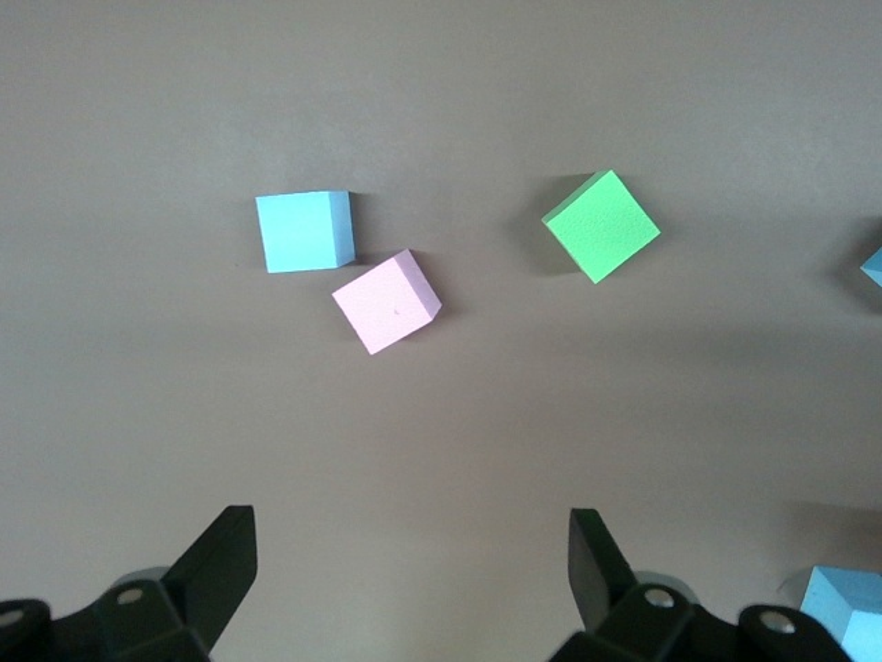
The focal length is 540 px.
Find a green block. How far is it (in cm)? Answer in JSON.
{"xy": [601, 226], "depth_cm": 39.8}
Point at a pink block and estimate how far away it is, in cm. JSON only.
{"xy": [387, 302], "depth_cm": 43.1}
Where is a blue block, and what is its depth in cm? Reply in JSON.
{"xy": [305, 226], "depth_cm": 42.3}
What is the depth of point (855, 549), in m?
0.51
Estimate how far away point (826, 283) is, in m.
0.45
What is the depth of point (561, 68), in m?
0.43
